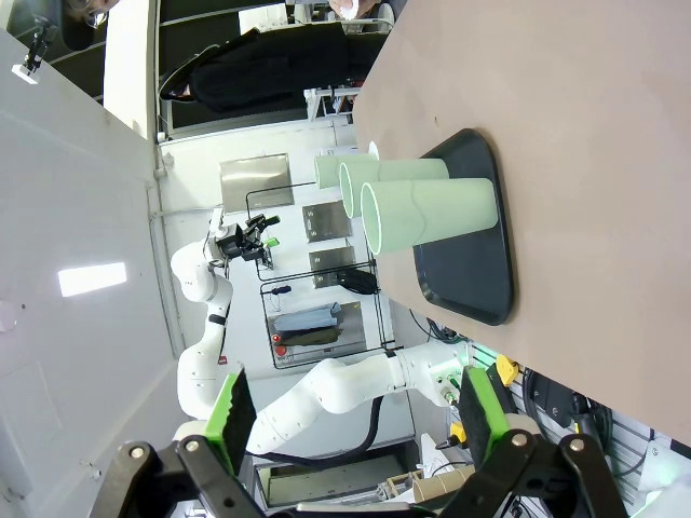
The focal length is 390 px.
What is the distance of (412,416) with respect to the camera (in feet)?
14.946

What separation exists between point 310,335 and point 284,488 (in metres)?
2.327

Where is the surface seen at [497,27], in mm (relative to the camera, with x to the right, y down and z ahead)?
(168, -279, 363)

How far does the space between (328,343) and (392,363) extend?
333.8cm

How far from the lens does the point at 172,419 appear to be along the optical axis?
3478 millimetres

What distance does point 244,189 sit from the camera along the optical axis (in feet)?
13.848

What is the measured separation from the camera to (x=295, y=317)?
162.22 inches

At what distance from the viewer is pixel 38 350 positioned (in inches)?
66.08

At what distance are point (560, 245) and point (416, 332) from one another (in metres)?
3.393

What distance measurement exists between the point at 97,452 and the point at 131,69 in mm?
3896

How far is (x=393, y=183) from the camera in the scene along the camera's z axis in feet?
1.435

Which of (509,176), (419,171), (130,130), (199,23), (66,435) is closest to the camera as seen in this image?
(509,176)

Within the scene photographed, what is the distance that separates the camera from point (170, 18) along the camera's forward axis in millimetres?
3817

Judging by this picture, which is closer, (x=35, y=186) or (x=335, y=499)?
(x=35, y=186)

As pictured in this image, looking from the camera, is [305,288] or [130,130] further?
[305,288]

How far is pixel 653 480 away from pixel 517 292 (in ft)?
1.083

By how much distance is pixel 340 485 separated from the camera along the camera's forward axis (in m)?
4.706

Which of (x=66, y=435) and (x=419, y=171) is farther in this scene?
(x=66, y=435)

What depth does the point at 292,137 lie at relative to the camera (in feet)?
14.040

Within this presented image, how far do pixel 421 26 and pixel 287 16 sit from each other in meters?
2.773

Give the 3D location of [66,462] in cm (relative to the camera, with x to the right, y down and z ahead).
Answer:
(-163.7, 110.0, 165.2)

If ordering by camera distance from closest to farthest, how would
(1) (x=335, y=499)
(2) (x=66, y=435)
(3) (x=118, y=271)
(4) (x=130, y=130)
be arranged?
1. (2) (x=66, y=435)
2. (3) (x=118, y=271)
3. (4) (x=130, y=130)
4. (1) (x=335, y=499)

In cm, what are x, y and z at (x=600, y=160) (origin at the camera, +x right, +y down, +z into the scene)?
(21.3, -9.5, 27.5)
